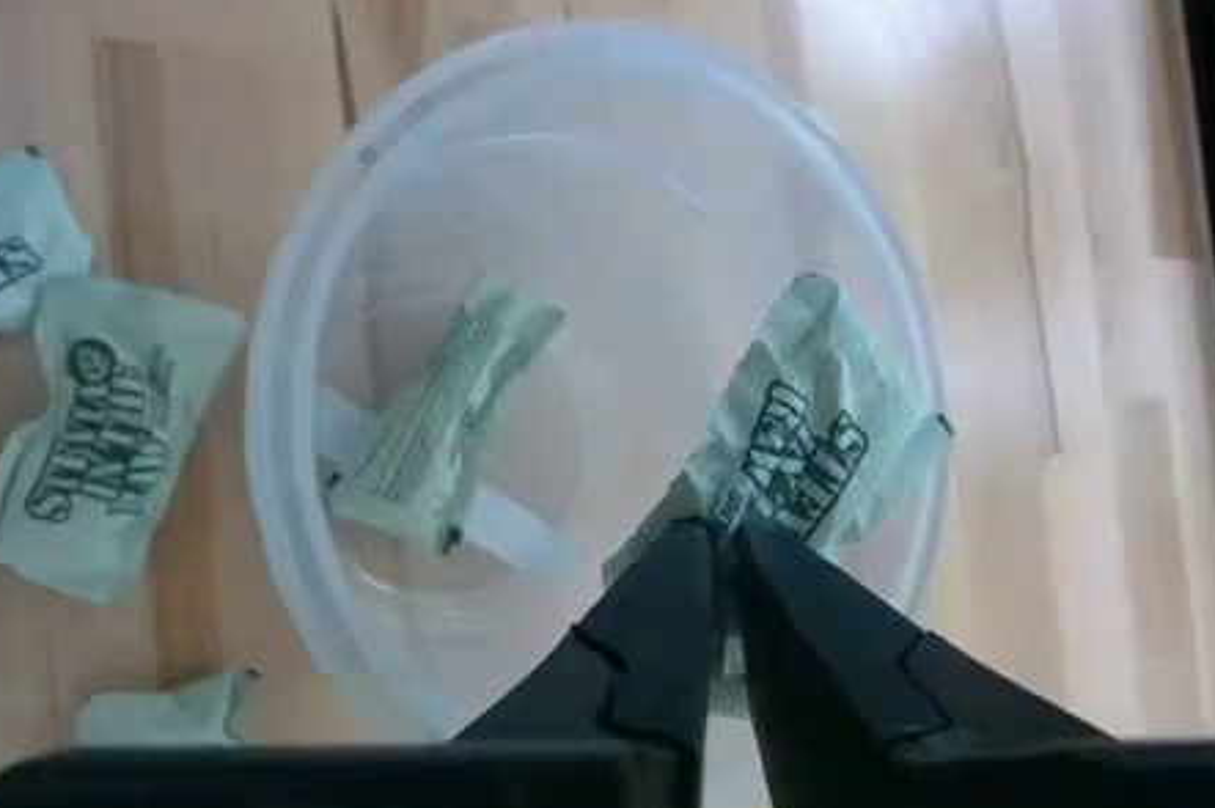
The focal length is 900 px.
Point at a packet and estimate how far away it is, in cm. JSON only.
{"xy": [133, 342], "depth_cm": 15.1}
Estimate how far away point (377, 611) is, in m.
0.177
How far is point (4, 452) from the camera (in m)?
0.143
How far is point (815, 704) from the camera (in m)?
0.075
